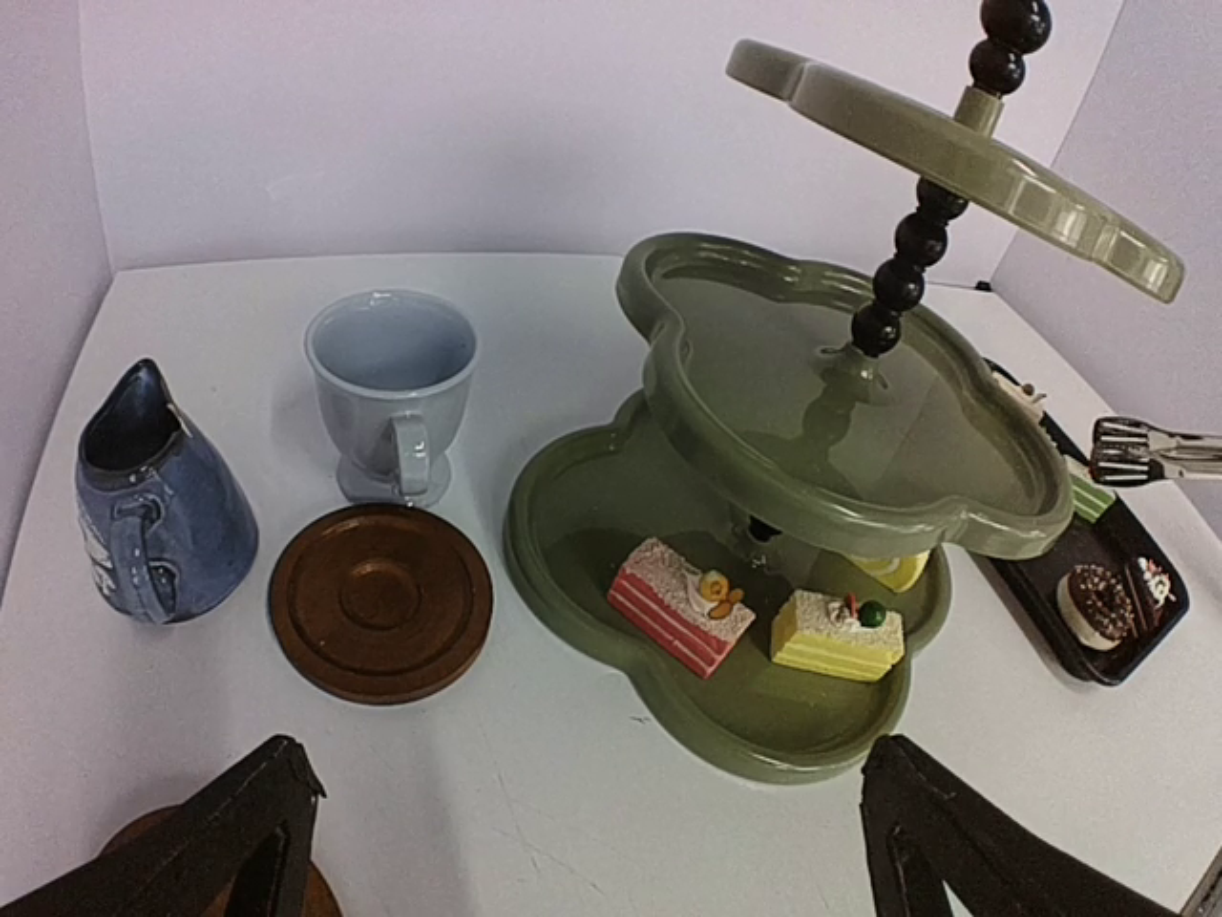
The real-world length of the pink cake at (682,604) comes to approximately 6.6 centimeters.
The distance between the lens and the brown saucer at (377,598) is 29.5 centimeters.
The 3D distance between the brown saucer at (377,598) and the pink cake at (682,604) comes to 14.5 centimeters.
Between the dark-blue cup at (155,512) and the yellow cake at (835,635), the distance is 31.8 centimeters.
